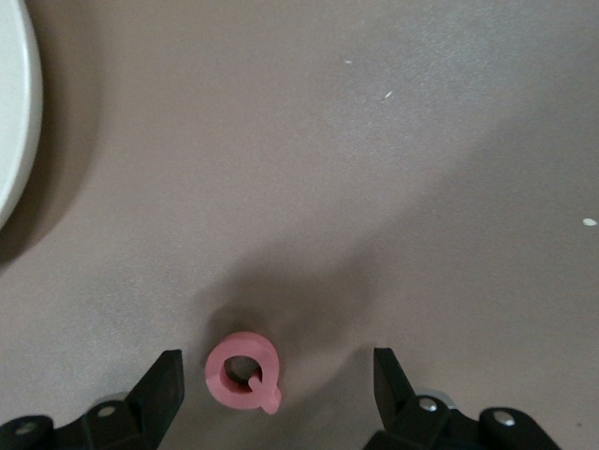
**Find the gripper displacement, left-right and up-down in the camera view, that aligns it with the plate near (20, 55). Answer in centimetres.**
Left: 9.7 centimeters; up: 12.7 centimeters

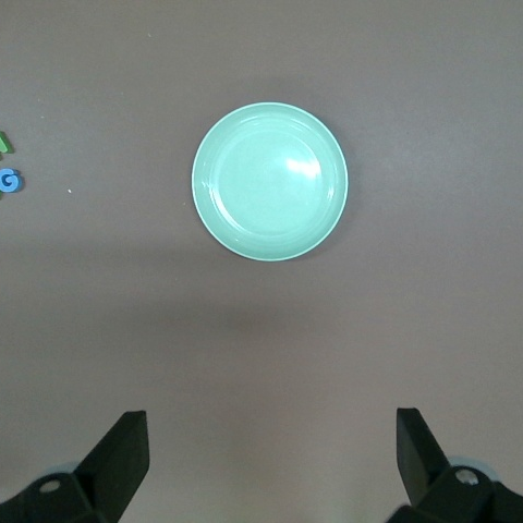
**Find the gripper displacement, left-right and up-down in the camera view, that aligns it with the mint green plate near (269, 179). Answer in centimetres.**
Left: 2.5 centimeters; up: 12.4 centimeters

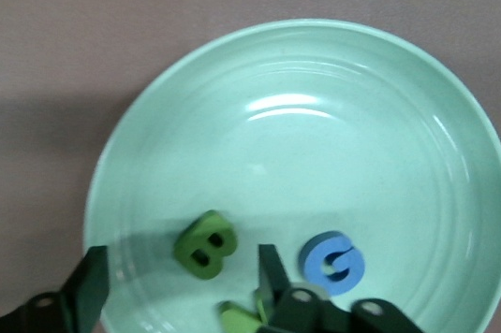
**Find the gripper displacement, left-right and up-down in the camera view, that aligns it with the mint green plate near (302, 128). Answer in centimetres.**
Right: 6.0 centimeters; up: 5.7 centimeters

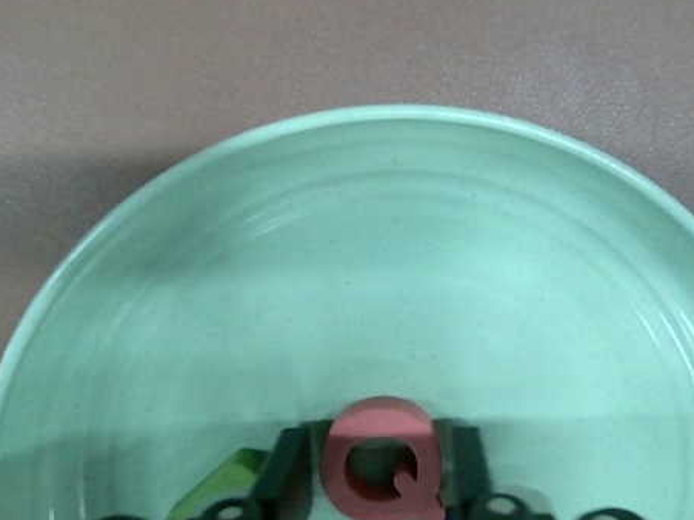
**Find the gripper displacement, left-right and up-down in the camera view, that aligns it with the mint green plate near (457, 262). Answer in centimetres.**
Right: 2.1 centimeters; up: 5.5 centimeters

